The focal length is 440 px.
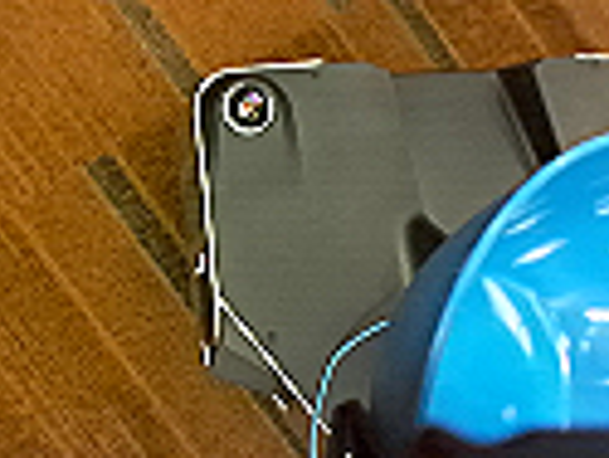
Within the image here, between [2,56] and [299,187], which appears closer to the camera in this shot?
[299,187]

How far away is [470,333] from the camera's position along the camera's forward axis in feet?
0.537

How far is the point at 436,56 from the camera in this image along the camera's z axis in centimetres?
87.5

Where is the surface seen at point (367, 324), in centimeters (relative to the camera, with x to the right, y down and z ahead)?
(6.1, 9.2, 43.0)

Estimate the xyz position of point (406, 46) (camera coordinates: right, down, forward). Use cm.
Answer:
(19.7, -35.3, 86.1)

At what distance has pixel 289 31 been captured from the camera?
0.804m

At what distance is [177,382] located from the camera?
68.7 centimetres

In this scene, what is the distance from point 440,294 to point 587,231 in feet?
0.246

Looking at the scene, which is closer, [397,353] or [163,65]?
[397,353]

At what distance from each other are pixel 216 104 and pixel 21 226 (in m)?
0.426

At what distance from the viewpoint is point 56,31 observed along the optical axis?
707mm

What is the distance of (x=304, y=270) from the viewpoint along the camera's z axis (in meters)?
0.433

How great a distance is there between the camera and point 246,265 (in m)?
0.420

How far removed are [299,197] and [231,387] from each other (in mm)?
398

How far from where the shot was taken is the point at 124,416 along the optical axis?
665mm

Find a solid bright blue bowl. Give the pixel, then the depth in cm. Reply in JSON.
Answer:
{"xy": [572, 319], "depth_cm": 17.3}

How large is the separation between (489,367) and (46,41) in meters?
0.808

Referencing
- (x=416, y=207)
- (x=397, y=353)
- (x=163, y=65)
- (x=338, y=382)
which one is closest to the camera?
(x=397, y=353)
